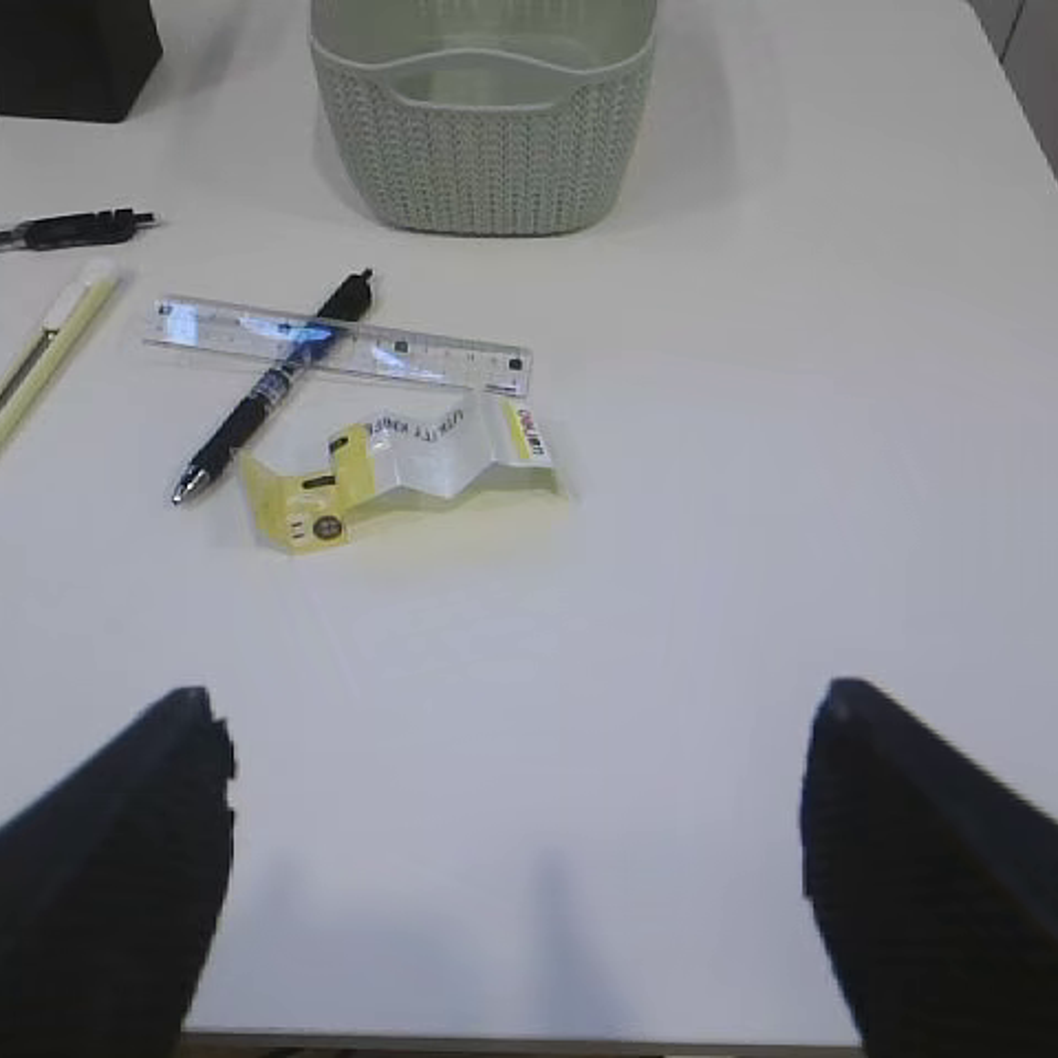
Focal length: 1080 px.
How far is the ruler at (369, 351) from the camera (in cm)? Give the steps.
Actual span: about 17.3 cm
Opposite edges: (147, 318), (529, 375)
Apparent span = sqrt((529 - 147)^2 + (375 - 318)^2) = 386 px
Distance = focal length * actual span / apparent span = 1080 * 17.3 / 386 = 48.4 cm
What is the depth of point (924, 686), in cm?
37.1
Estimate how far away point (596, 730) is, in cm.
36.1
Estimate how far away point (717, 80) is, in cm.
60.4
